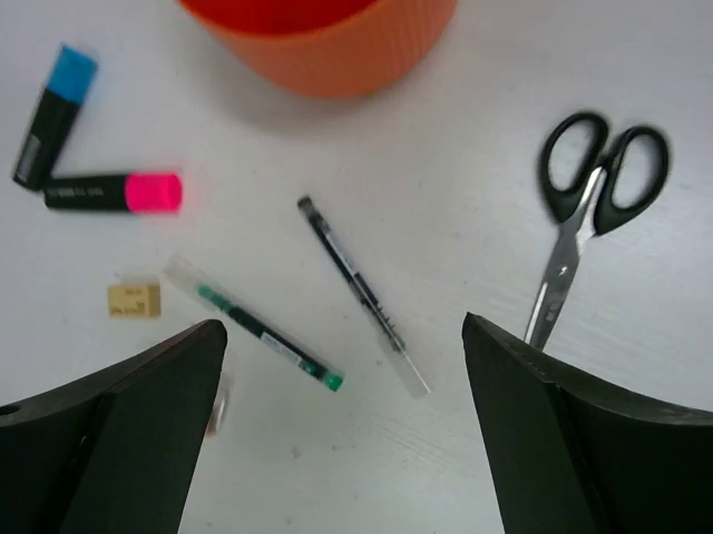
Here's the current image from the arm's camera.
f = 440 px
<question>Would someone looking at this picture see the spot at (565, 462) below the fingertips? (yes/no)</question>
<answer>Yes.</answer>
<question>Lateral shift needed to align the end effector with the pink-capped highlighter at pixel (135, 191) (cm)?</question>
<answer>Looks like 14.0 cm to the left.</answer>
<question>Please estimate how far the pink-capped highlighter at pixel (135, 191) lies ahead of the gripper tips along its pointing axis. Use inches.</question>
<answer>Approximately 5.6 in.</answer>
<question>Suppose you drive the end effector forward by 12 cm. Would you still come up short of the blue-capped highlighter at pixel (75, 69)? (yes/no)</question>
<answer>yes</answer>
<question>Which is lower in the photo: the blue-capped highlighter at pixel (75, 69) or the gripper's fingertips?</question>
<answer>In the photo, the gripper's fingertips appear lower than the blue-capped highlighter at pixel (75, 69).</answer>
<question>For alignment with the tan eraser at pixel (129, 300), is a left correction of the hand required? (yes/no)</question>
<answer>yes</answer>
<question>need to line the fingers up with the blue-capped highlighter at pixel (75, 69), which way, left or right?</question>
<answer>Easy: left.</answer>
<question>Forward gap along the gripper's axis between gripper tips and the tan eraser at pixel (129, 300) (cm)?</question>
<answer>Still 9.2 cm.</answer>
